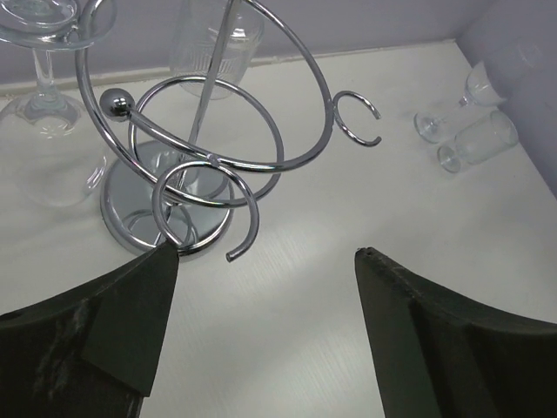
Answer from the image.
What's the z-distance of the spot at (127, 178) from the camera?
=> 366 mm
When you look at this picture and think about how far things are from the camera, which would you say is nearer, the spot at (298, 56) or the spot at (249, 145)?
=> The spot at (249, 145)
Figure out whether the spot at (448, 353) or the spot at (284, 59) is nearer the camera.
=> The spot at (448, 353)
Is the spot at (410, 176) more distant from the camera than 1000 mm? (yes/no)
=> No
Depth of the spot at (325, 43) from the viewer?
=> 591 mm
